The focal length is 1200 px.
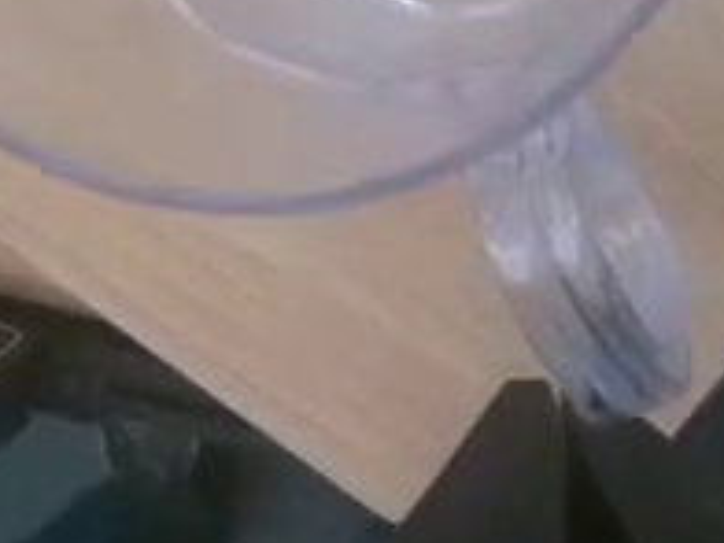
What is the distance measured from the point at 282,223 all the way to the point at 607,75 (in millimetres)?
51

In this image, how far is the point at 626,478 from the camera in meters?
0.083

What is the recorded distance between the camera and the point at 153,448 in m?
0.347

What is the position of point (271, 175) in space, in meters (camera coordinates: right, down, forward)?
(-0.012, -0.013, 0.169)

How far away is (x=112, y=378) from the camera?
34.9 centimetres

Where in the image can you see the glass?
(589, 256)

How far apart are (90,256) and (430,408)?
0.056 m

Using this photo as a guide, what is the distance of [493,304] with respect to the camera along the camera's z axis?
0.170m

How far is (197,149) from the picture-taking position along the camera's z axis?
17.2cm

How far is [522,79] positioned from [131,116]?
0.056m

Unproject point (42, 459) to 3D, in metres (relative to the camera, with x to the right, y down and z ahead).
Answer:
(-0.090, 0.053, 0.350)

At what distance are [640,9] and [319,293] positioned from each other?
0.200 ft

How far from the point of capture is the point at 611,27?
0.153m

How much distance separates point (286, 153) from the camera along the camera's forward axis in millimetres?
168

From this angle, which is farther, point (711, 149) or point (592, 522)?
point (711, 149)

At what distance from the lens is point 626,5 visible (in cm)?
15.3
